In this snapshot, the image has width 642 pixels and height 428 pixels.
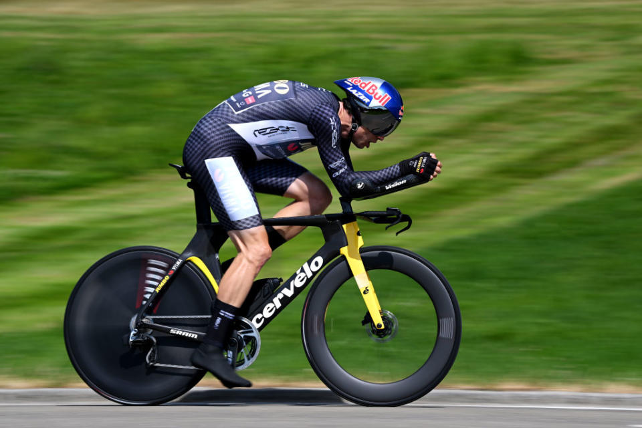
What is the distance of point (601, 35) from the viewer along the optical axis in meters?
39.0

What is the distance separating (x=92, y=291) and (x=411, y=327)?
6.65ft

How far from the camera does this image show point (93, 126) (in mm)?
31594

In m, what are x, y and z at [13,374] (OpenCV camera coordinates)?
(-2.13, 1.11, 13.16)

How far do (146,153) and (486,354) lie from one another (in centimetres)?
1621

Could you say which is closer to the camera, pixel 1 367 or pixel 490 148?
pixel 1 367

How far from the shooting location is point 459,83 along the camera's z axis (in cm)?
3434

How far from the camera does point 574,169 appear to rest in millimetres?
25234

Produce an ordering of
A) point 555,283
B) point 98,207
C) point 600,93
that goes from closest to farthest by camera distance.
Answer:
point 555,283, point 98,207, point 600,93

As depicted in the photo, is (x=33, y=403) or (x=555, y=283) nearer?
(x=33, y=403)

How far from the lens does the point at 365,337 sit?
1137 centimetres

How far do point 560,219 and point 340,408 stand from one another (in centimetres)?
975

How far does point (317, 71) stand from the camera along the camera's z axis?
35.8 metres

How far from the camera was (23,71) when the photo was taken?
36031mm

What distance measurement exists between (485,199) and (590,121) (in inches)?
261

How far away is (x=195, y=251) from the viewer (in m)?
11.7

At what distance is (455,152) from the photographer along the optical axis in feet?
90.1

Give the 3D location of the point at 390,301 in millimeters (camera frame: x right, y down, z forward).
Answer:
(418, 522, 11406)

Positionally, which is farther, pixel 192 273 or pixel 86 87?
pixel 86 87

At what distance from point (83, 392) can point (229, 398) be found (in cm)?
94

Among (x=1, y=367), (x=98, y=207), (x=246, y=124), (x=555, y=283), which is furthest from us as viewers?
(x=98, y=207)

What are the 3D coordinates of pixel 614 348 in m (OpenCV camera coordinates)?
(2.17, 0.99, 14.04)

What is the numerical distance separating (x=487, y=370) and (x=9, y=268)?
819cm
